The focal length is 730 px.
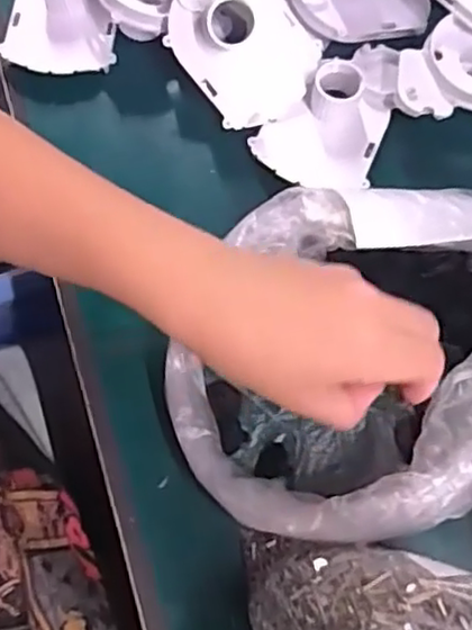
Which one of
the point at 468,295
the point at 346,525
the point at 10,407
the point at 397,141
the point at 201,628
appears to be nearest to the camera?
the point at 346,525

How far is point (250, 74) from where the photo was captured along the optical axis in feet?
1.346

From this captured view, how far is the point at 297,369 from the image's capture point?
12.31 inches

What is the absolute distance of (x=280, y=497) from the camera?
0.337 metres

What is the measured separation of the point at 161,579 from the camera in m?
0.353

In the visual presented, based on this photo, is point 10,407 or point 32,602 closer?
point 32,602

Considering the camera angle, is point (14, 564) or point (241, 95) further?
point (241, 95)

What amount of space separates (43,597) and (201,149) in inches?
10.00

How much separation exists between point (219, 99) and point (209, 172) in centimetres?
4.2

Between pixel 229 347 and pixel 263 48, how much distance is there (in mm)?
190

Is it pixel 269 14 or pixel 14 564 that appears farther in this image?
pixel 269 14

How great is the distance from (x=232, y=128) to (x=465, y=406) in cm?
19.8

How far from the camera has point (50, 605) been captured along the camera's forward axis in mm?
364

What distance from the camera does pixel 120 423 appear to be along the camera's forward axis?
0.374 metres

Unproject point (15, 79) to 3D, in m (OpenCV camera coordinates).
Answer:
(-0.135, -0.144, 0.434)

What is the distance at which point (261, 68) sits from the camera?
409mm

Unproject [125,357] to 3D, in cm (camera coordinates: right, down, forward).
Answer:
(-5.8, 2.2, 38.0)

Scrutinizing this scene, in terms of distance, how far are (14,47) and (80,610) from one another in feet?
1.062

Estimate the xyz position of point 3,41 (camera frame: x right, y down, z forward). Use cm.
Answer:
(-14.1, -16.7, 43.2)

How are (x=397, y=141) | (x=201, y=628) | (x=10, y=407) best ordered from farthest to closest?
(x=10, y=407) > (x=397, y=141) > (x=201, y=628)

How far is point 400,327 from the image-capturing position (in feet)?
1.031

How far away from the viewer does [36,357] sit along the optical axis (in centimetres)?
59.4

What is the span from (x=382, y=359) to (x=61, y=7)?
29.1 centimetres
